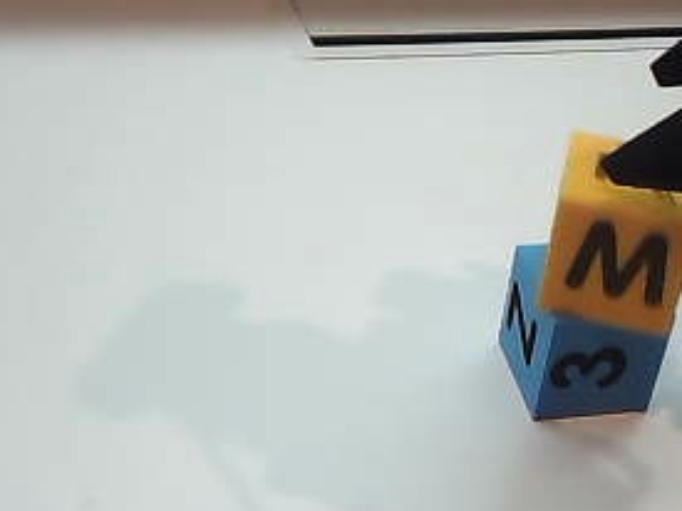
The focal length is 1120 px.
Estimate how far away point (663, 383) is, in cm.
47.2
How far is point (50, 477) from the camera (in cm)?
39.1
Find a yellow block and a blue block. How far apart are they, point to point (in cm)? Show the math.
Yellow block: at (618, 259), depth ≈ 40.1 cm
Blue block: at (576, 365), depth ≈ 43.1 cm
Difference in the image plane ≈ 4.2 cm
Depth difference = 43.1 - 40.1 = 3.0 cm
Total distance = √(difference in the image plane² + depth difference²) = √(4.2² + 3.0²) = 5.2 cm
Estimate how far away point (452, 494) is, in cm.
40.8
